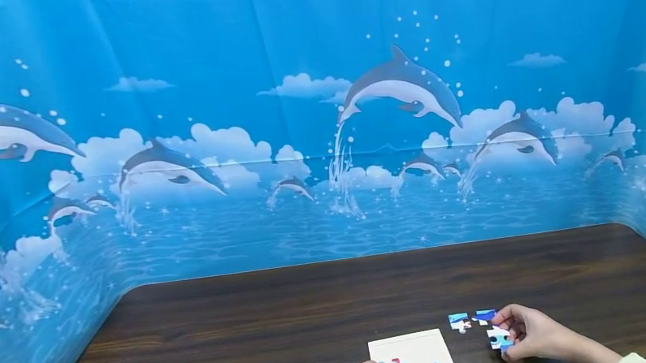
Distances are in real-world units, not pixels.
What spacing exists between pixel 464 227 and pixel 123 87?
61.2cm

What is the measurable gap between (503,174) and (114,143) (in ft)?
2.10

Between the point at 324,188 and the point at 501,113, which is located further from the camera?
the point at 324,188

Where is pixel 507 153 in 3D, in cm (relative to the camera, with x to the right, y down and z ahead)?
(32.3, -5.7, 63.4)

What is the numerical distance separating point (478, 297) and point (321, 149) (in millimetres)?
376

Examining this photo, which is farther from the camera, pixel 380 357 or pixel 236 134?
pixel 236 134

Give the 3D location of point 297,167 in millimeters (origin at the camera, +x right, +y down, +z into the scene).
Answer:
(-40, -25, 670)

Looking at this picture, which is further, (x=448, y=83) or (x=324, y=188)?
(x=324, y=188)

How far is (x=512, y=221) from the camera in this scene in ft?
2.31

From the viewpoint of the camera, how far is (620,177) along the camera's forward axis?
63.9 centimetres

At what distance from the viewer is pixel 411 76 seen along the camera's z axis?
0.59 metres

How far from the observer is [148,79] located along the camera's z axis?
612 mm

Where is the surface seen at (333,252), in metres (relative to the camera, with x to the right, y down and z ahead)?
(0.022, 0.156, 0.757)

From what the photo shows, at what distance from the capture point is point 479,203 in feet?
2.25

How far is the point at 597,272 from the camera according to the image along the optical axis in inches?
23.20

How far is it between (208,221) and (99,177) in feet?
0.58

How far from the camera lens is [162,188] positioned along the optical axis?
0.70 meters

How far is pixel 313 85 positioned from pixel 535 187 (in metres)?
0.45

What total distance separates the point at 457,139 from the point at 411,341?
367 millimetres

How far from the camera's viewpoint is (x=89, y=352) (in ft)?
2.17

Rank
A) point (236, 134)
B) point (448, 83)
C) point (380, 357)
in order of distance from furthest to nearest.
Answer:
point (236, 134) > point (448, 83) > point (380, 357)

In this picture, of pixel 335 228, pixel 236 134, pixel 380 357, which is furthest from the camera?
pixel 335 228

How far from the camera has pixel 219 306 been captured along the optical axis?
2.301ft
